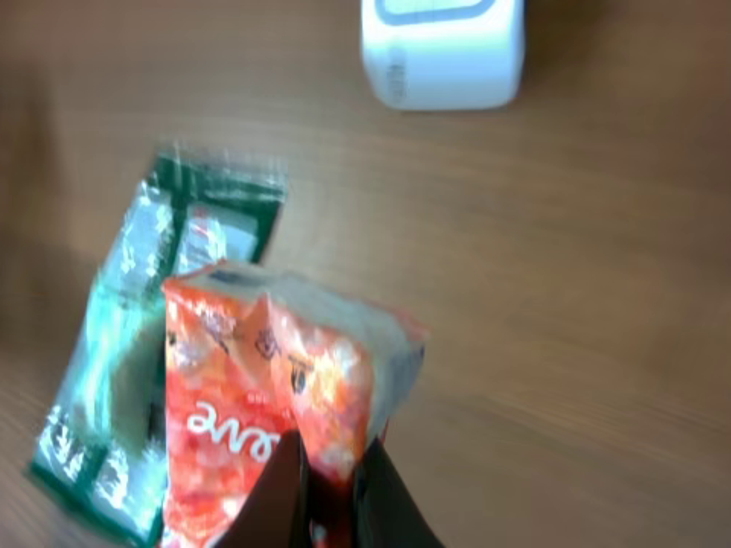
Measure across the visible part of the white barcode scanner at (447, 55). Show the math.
True span ≈ 9.3 cm
Endpoints: (363, 55), (523, 55)
Span in the image = 523 - 363 = 160 px
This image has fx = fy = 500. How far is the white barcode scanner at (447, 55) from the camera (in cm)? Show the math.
Distance = focal length * true span / span in the image = 500 * 9.3 / 160 = 29.1 cm
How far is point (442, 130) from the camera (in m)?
0.319
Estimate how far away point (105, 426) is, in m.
0.344
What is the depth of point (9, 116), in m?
0.525
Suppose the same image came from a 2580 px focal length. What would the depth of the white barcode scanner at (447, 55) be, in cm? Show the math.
Distance = focal length * true span / span in the image = 2580 * 9.3 / 160 = 150.0 cm
